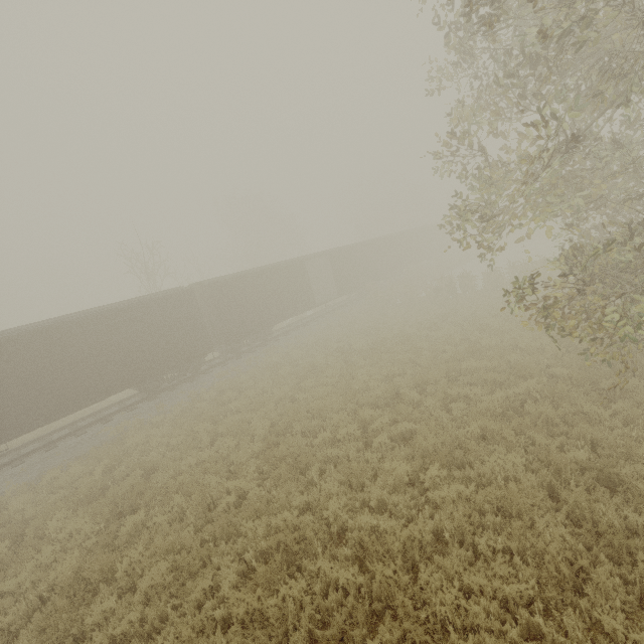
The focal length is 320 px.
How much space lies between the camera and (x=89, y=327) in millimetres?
13750

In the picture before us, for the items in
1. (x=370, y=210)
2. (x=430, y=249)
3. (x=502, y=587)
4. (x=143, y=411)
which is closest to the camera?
(x=502, y=587)

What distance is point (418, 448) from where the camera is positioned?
768cm

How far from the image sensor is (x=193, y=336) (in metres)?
17.1

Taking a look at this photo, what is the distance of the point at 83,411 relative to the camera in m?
18.5

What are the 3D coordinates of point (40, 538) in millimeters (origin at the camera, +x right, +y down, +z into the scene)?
(-7336, 5656, 8398)

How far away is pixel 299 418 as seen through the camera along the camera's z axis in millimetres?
11156

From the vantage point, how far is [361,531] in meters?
6.03

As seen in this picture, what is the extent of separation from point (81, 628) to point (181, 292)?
1336 cm

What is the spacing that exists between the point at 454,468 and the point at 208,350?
14054mm

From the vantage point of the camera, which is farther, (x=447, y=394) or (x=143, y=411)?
(x=143, y=411)

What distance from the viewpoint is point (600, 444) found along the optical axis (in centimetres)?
665

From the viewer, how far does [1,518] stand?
29.8 feet

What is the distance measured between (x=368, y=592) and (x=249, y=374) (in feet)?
40.9

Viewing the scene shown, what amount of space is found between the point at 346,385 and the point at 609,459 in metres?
7.71

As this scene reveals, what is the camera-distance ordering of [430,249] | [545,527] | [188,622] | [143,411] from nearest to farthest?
[188,622] → [545,527] → [143,411] → [430,249]

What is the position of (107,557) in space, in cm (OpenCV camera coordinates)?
(-437, 479, 654)

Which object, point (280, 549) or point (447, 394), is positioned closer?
point (280, 549)

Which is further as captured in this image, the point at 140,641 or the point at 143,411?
the point at 143,411

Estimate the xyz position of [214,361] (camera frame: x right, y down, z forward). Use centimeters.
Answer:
(-681, 252, 2045)
